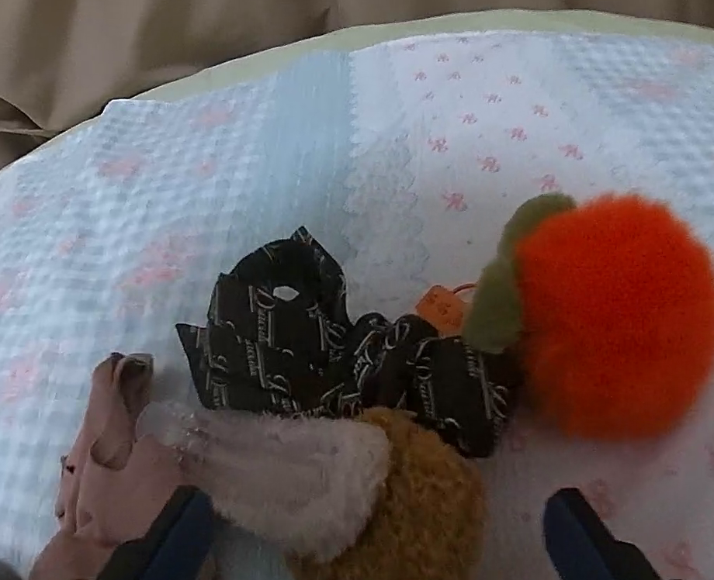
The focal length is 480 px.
how far away is point column 45, row 292 from the camera in this shot
Answer in mm. Answer in JSON.
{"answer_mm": 288}
In terms of distance to the camera, which is greater: point column 593, row 91 or point column 116, row 513? Answer in JSON.
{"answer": "point column 593, row 91"}
Camera distance of point column 569, row 428? Answer in mm. Answer in JSON.
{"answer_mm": 140}
camera distance: point column 458, row 192 less than point column 232, row 100? Answer in JSON.
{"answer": true}
Need depth of point column 261, row 70 from the camera. Answer in mm. Answer in JSON.
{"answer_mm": 495}
